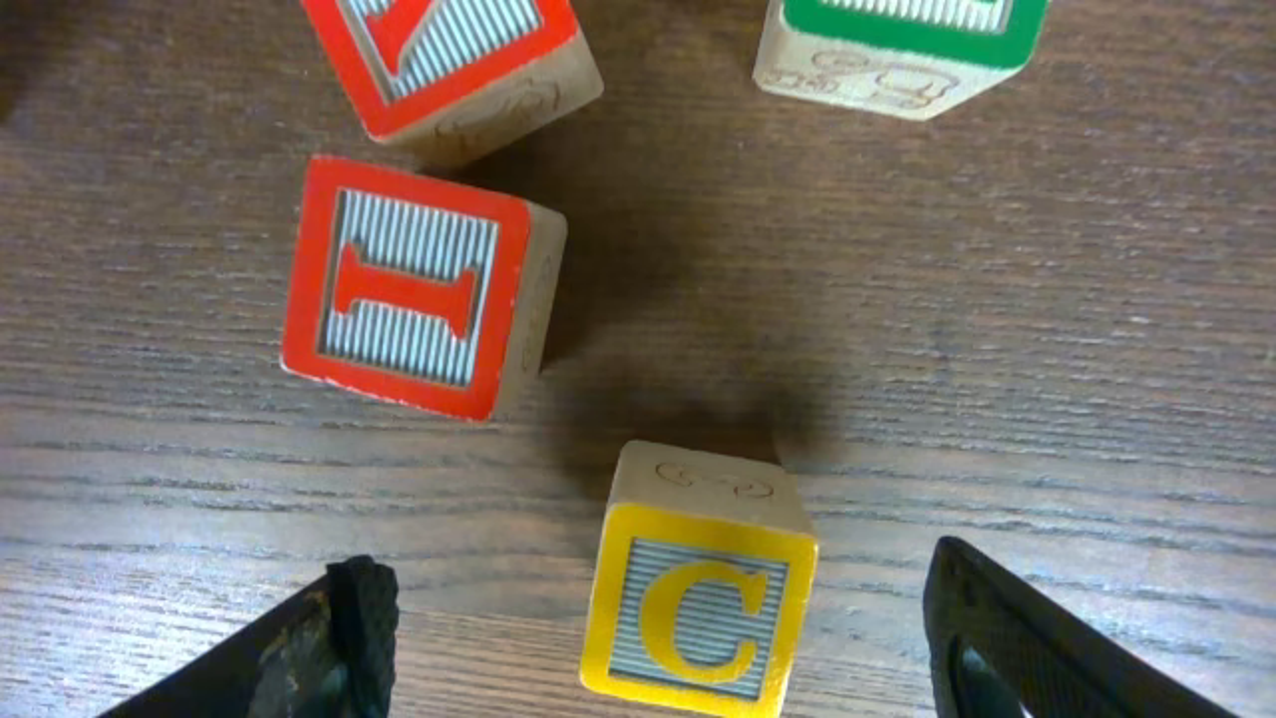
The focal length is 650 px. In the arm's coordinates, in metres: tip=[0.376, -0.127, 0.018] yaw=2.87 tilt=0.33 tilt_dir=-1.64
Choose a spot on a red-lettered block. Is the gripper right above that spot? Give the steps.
Red-lettered block: pixel (463, 70)
Going straight down, the gripper lands at: (632, 590)
Error right in the image ≈ -0.023 m
Error up in the image ≈ 0.071 m
Image right, in the arm's axes = (cos(yaw), sin(yaw)) = (cos(2.87), sin(2.87)) = (-0.963, 0.268)
Image up, in the arm's axes = (-sin(yaw), cos(yaw)) = (-0.268, -0.963)
Move = error right * image right + error up * image up = -0.023 * (-0.963, 0.268) + 0.071 * (-0.268, -0.963) = (0.003, -0.075) m
Goal = tip + move = (0.376, -0.127) + (0.003, -0.075) = (0.379, -0.202) m
Distance to move = sqrt(0.003^2 + (-0.075)^2) = 0.075 m
Lined up (within 0.02 m)? 0.075 >= 0.02, so no
